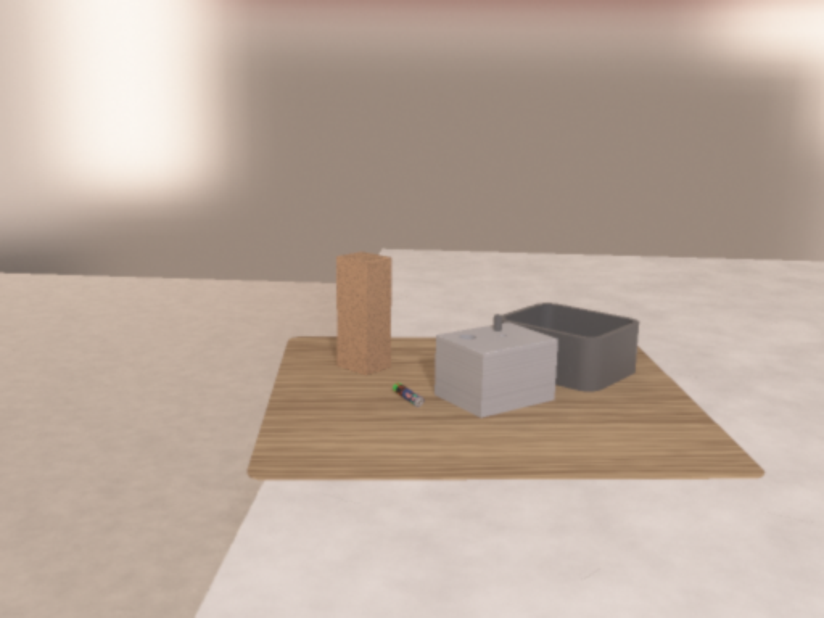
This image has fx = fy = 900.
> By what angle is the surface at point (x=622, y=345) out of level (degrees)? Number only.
90
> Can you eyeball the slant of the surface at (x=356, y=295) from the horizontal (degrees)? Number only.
90
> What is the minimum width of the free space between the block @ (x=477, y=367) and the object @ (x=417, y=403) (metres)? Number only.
0.024
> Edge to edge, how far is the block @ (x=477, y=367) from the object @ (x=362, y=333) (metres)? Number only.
0.088
